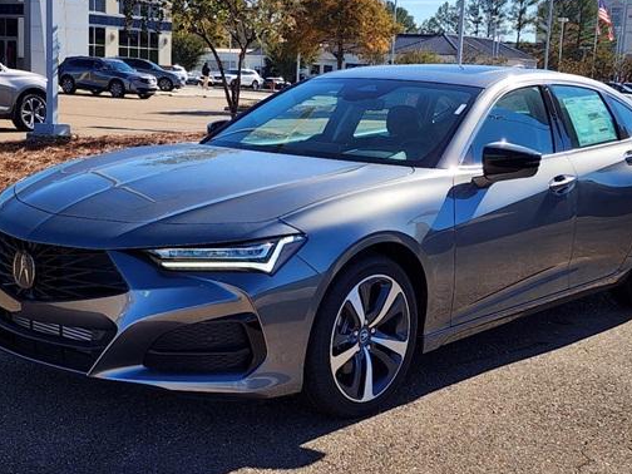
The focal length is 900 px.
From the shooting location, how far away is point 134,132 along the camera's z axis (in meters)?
18.1

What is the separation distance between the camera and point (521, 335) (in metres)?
5.57

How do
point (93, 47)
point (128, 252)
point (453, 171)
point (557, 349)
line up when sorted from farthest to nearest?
point (93, 47)
point (557, 349)
point (453, 171)
point (128, 252)

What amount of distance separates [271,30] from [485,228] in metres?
14.2

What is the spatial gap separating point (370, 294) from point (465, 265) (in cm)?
63

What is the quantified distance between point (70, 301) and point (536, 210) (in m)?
2.50

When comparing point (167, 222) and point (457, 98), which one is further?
point (457, 98)

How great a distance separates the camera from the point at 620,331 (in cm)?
573

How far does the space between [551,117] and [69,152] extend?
903 cm

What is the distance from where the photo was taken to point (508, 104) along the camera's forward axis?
5.02m

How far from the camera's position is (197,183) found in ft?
13.4

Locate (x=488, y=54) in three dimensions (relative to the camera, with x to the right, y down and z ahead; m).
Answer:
(14.11, -14.93, 73.54)

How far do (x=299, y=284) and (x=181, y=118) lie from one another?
22.1 meters

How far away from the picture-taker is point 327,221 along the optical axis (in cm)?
380

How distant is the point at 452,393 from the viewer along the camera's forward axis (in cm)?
451

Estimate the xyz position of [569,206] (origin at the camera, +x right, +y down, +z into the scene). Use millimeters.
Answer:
(1439, -174, 5078)

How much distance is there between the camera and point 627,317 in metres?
6.05

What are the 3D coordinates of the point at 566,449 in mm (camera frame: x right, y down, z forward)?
(1090, 926, 3899)

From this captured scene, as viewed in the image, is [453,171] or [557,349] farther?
[557,349]

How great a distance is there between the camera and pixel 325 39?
3631cm

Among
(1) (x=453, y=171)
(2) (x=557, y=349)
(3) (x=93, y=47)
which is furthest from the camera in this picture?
(3) (x=93, y=47)

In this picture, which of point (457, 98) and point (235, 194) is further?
point (457, 98)

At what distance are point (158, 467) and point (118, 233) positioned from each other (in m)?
0.94
